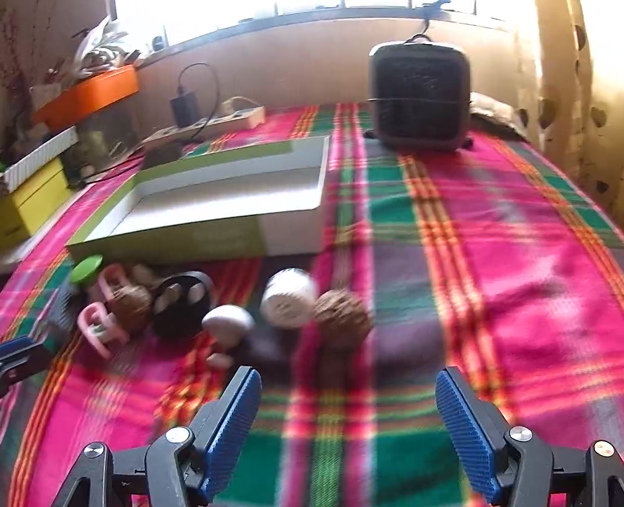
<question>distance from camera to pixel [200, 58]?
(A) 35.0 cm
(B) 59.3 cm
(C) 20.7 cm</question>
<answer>B</answer>
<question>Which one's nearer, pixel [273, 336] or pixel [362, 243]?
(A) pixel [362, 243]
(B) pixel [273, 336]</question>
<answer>B</answer>
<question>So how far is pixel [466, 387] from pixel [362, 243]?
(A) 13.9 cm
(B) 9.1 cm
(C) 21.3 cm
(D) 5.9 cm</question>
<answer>A</answer>
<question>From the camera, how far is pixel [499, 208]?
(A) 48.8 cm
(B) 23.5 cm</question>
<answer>B</answer>
